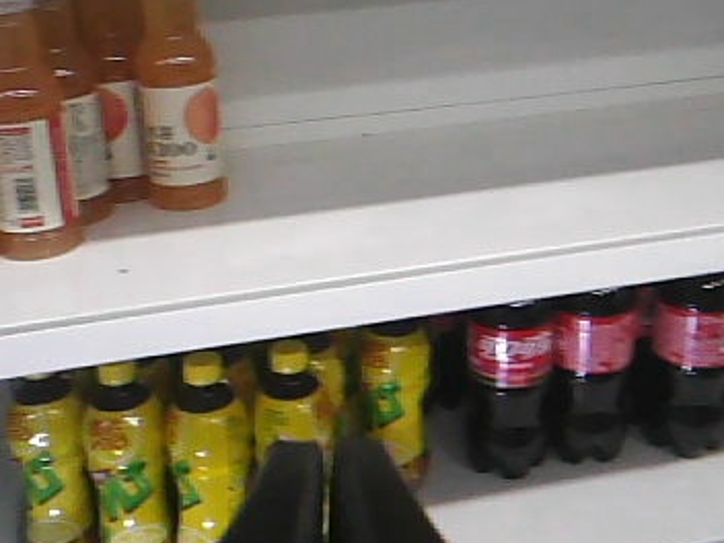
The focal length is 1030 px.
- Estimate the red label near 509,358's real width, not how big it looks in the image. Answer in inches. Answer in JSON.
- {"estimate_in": 3.0}
